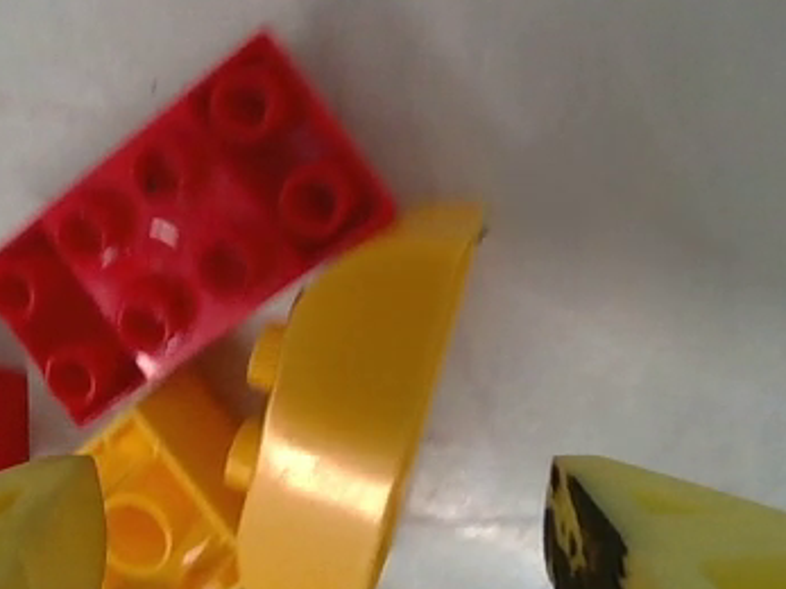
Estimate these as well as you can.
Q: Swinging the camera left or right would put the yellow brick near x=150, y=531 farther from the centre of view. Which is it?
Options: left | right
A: right
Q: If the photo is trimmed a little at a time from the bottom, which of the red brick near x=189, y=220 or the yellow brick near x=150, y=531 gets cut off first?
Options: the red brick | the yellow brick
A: the yellow brick
